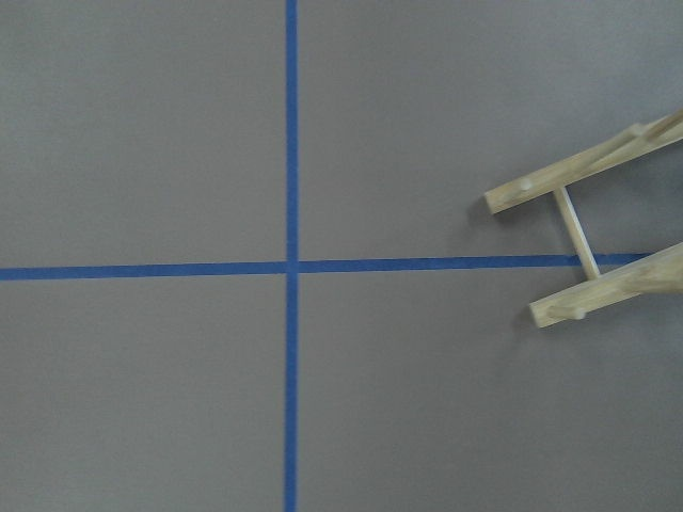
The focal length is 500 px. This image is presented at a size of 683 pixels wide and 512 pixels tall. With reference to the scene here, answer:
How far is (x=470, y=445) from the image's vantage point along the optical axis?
401 mm

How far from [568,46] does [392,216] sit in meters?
0.225

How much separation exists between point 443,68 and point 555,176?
0.135 m

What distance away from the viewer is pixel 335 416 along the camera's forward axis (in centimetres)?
39.8

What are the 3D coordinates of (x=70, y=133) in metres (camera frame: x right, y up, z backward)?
(-0.226, 0.104, -0.413)

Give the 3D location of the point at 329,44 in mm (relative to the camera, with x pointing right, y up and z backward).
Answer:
(-11, 188, -434)

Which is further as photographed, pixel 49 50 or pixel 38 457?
pixel 49 50

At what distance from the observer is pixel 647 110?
441 millimetres

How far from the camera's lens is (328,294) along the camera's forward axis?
409 mm

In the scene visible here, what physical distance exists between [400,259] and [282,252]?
9.8 cm

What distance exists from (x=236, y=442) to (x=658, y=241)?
38.5cm

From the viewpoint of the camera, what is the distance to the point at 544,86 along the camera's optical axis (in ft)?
1.446

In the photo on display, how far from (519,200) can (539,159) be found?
1.98 inches

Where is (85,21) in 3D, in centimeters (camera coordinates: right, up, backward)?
(-22.0, 20.4, -42.5)

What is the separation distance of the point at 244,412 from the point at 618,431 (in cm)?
30.4

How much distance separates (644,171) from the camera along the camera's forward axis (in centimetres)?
42.3

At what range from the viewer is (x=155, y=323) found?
399mm

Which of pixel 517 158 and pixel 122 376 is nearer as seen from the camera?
pixel 122 376

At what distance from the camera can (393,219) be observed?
42.0 cm

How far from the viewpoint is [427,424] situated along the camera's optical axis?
1.315ft
